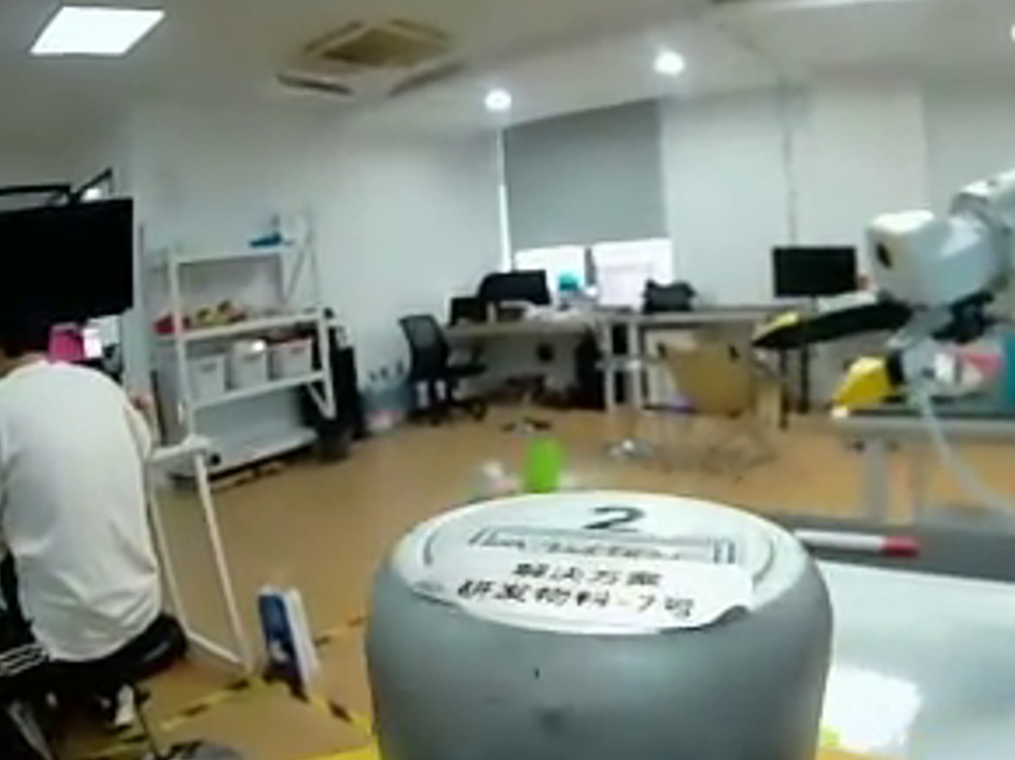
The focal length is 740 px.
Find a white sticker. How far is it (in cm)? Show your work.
Position in the image: (551, 586)
Opposite edges: (425, 579), (750, 588)
Apparent size = √((750 − 425)² + (588 − 579)²) = 325 px
Actual size ≈ 3.3 cm
Distance from the camera = focal length × actual size ÷ apparent size = 740 × 3.3 ÷ 325 = 7.5 cm
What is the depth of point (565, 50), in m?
4.247
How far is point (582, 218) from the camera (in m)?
5.814
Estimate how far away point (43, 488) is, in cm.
109.5
